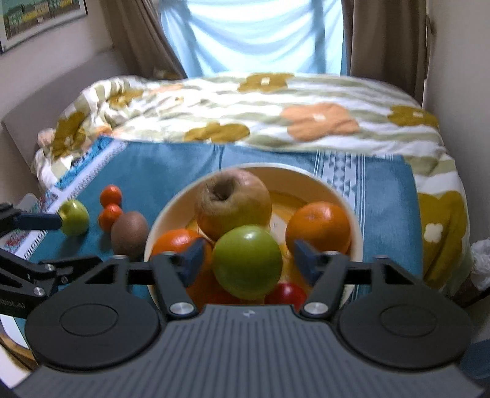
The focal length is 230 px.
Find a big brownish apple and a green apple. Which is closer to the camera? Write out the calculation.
Big brownish apple: at (233, 204), depth ≈ 19.2 cm
Green apple: at (247, 262), depth ≈ 12.1 cm
Depths: 12.1 < 19.2
Closer to the camera: green apple
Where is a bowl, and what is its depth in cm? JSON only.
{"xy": [341, 201], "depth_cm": 21.3}
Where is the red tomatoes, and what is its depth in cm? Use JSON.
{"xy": [286, 292], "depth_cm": 15.8}
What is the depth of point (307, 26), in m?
1.163
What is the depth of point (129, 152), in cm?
42.7
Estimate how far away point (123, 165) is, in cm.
39.3
